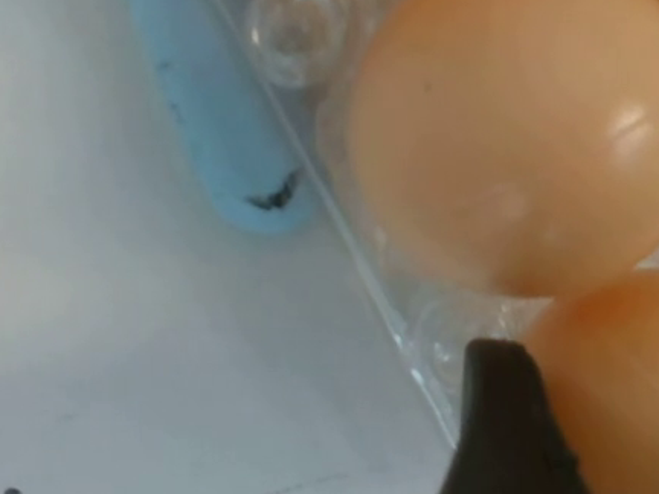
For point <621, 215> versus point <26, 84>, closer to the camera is point <621, 215>.
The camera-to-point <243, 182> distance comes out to 16.0 centimetres.
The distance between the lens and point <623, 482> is 11.0 centimetres.
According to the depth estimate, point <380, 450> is 18.0 centimetres from the camera.
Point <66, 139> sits 16.8 centimetres from the camera.
